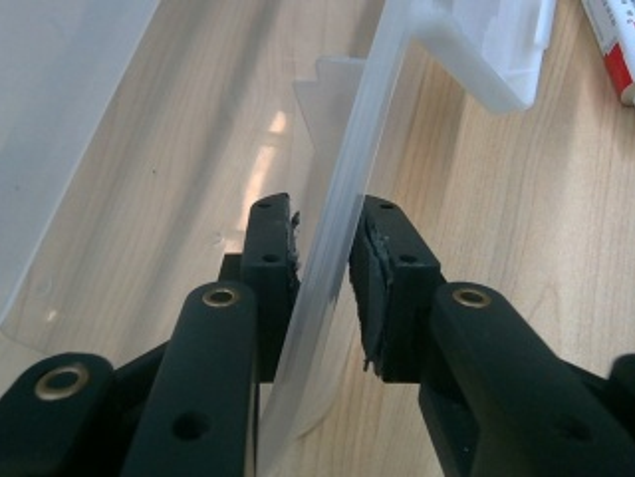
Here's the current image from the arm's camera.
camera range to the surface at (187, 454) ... 5 cm
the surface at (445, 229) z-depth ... 18 cm
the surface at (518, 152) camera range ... 18 cm
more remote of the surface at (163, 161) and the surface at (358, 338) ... the surface at (163, 161)
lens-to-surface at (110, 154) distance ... 22 cm
